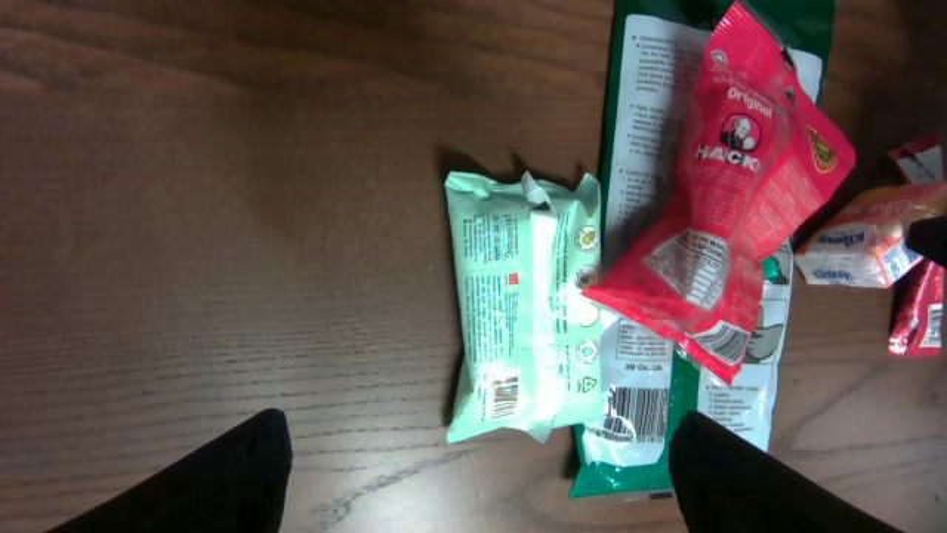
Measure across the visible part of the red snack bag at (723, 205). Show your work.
Physical size ≈ 14.6 cm
Opposite edges: (654, 331), (795, 76)
Apparent size = √((795 − 654)² + (331 − 76)²) = 291 px
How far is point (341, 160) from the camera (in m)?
0.221
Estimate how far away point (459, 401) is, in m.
0.233
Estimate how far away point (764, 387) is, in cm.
28.3
